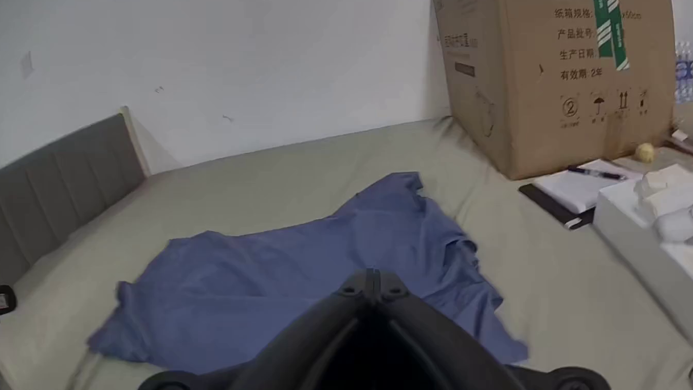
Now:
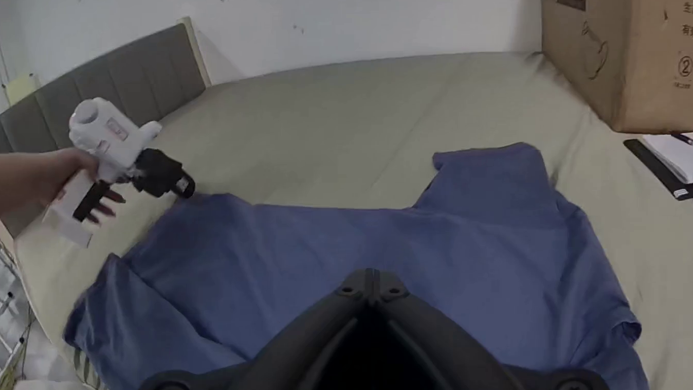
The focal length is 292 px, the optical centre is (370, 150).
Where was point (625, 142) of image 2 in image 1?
[521, 188]
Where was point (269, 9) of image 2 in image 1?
[200, 100]
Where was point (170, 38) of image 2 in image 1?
[110, 128]
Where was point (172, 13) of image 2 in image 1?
[111, 103]
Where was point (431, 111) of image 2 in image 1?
[343, 190]
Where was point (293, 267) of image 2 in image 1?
[229, 335]
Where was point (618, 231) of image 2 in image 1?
[505, 271]
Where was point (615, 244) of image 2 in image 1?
[502, 283]
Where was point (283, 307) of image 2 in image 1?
[224, 367]
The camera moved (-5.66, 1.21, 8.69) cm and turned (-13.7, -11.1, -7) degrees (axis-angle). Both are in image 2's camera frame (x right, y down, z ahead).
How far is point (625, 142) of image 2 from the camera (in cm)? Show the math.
Same point in image 1: (521, 188)
Lens distortion: too large to triangulate
Estimated depth ~ 38.4 cm
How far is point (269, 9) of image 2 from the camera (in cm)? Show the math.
Same point in image 1: (200, 100)
Lens distortion: too large to triangulate
Estimated depth ~ 108.3 cm
